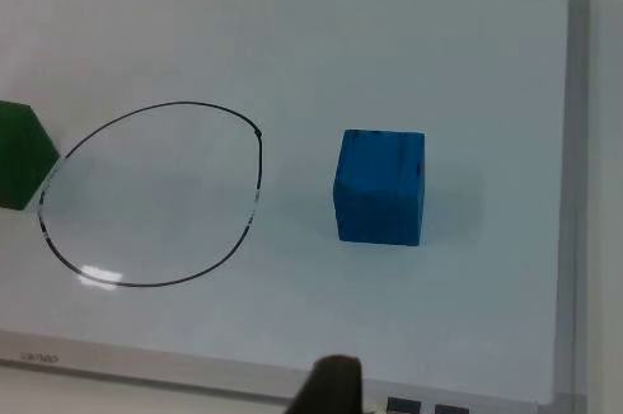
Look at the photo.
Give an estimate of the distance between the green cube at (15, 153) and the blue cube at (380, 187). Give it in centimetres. around 23.3 centimetres
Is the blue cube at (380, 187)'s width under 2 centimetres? no
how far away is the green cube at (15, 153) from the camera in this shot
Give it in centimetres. around 48.3 centimetres
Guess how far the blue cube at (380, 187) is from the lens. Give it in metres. around 0.429 metres
